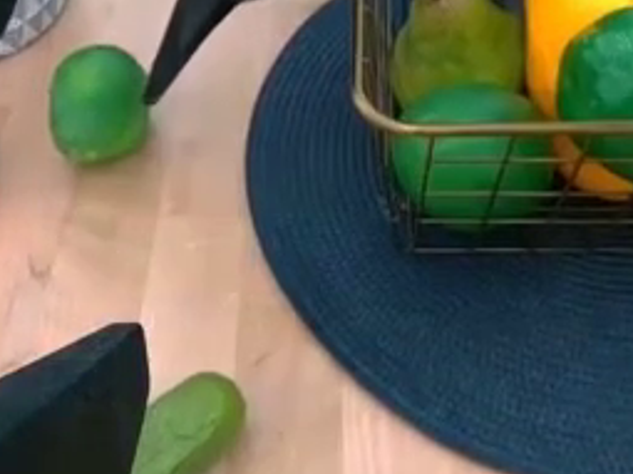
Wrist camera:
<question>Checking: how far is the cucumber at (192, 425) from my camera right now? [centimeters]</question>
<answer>30.4 cm</answer>
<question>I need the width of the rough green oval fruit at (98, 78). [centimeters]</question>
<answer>4.5 cm</answer>
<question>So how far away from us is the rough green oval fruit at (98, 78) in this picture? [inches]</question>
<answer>15.4 in</answer>
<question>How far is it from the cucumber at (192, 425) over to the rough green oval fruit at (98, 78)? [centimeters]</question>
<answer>18.4 cm</answer>
